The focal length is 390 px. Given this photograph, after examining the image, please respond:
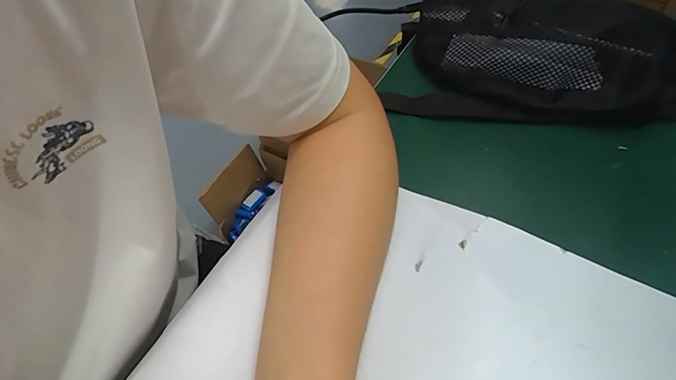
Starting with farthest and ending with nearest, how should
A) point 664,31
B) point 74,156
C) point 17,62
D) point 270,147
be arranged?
point 270,147 → point 664,31 → point 74,156 → point 17,62

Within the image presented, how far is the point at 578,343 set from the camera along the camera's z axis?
0.253m

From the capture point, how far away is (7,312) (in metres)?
0.210

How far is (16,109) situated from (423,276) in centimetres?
25.8

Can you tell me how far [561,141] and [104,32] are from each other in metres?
0.360

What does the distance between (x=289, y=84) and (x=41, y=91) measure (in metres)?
0.122

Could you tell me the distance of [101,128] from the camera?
20.5cm

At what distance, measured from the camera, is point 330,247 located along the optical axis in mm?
230

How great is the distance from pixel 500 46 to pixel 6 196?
386 mm

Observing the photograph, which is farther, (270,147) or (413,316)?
(270,147)

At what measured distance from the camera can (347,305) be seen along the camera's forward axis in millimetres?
220

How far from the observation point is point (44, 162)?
18.9 cm

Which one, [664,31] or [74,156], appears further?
[664,31]

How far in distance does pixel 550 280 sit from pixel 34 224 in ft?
1.017

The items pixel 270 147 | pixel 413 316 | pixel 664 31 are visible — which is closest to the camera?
pixel 413 316

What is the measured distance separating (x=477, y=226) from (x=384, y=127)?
102mm

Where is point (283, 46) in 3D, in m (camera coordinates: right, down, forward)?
(-0.032, -0.084, 0.230)

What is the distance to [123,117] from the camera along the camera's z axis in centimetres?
20.2

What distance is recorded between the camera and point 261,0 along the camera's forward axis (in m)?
0.216

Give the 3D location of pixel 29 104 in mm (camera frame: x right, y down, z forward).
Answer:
(-130, -36, 169)

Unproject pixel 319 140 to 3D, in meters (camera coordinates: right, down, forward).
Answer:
(-0.013, -0.034, 0.269)

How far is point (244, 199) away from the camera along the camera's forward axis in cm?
106.8

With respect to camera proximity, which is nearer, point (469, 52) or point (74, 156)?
point (74, 156)
